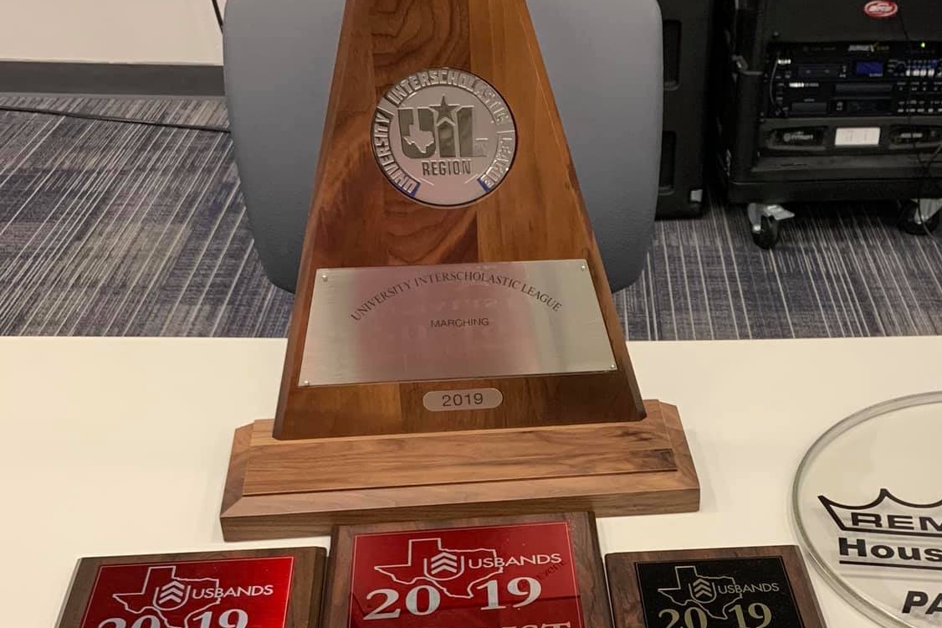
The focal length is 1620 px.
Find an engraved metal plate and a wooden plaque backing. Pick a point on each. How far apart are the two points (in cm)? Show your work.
Engraved metal plate: pixel (454, 324), depth ≈ 136.8 cm
Wooden plaque backing: pixel (444, 235), depth ≈ 133.1 cm
Difference across the image ≈ 6.9 cm
Depth difference = 136.8 - 133.1 = 3.7 cm
Straight-line distance = √(difference across the image² + depth difference²) = √(6.9² + 3.7²) = 7.8 cm
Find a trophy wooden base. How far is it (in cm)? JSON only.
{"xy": [454, 475], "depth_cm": 138.1}
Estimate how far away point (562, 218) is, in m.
1.343
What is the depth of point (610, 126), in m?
1.896
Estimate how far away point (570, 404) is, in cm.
141.6
